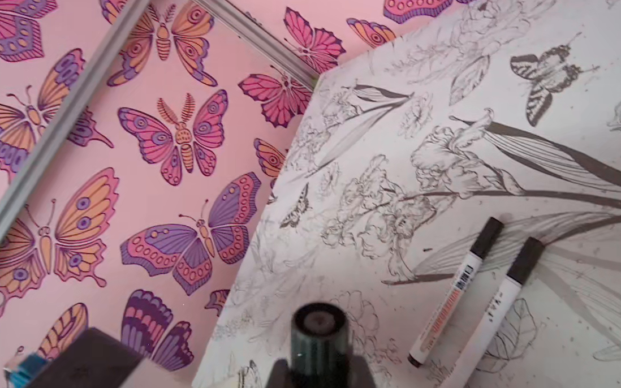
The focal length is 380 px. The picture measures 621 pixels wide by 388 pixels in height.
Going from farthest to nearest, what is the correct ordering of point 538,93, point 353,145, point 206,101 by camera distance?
1. point 206,101
2. point 353,145
3. point 538,93

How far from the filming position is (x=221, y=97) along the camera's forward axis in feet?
2.62

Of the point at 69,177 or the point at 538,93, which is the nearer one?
the point at 538,93

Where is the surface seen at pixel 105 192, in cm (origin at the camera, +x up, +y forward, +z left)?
(0.5, 70.2, 37.3)

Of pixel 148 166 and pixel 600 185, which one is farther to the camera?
pixel 148 166

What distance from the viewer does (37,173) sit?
62.9 centimetres

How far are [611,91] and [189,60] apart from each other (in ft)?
2.29

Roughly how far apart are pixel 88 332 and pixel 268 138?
73.0 cm

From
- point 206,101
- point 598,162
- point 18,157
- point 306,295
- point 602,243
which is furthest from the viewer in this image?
point 206,101

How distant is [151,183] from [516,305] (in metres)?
0.65

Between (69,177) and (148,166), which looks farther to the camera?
(148,166)

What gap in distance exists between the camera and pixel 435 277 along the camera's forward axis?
0.37m

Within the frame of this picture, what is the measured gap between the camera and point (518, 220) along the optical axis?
1.048ft

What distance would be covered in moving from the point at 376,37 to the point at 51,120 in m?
0.57

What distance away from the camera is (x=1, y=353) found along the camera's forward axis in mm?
640

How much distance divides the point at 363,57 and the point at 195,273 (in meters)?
0.51

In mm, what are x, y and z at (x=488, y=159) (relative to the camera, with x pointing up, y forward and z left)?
(33, 370, -175)

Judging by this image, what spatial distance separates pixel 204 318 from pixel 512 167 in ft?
2.15

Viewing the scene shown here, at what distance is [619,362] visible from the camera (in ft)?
0.76

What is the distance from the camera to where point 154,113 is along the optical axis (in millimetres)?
737

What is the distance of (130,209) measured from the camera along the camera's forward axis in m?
0.72

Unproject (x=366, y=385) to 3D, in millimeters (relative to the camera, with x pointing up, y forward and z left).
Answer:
(-38, 85, -12)

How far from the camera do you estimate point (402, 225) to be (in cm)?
43.1
